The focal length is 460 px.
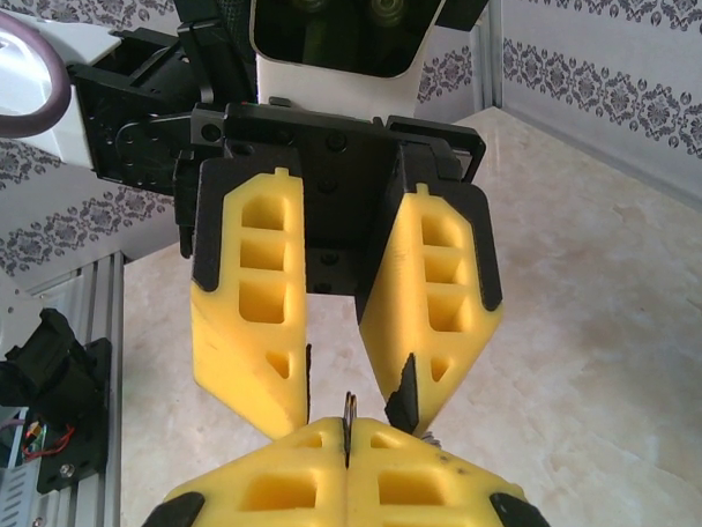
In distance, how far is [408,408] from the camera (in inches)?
4.18

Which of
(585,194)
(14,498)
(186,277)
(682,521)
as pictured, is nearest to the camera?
(682,521)

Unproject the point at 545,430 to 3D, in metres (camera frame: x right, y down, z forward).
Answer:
(0.168, 0.144, 0.389)

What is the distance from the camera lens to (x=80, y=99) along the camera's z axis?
206mm

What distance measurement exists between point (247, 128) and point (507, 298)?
0.43 meters

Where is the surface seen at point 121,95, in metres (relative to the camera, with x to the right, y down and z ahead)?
(-0.103, -0.075, 0.202)

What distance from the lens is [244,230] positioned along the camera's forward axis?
0.11 m

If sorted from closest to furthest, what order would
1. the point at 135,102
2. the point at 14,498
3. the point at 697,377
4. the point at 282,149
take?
the point at 282,149 → the point at 135,102 → the point at 697,377 → the point at 14,498

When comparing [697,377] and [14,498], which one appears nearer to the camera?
[697,377]

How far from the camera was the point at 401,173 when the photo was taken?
0.441ft

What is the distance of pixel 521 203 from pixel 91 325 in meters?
0.63

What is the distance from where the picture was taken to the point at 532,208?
60.3 cm

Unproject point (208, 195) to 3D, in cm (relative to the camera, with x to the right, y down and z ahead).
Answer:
(-3.5, -1.7, 11.1)

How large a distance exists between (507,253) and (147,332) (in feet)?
1.57

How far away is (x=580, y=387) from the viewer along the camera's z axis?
0.41m

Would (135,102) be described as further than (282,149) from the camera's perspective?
Yes

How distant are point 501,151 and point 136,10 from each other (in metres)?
0.56

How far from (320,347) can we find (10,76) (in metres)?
0.38

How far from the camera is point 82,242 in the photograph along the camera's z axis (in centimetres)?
74.5

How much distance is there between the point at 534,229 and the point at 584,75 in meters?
0.26

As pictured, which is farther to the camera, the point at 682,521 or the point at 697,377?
the point at 697,377

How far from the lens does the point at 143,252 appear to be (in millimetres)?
795

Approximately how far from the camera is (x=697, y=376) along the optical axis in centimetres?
39.2
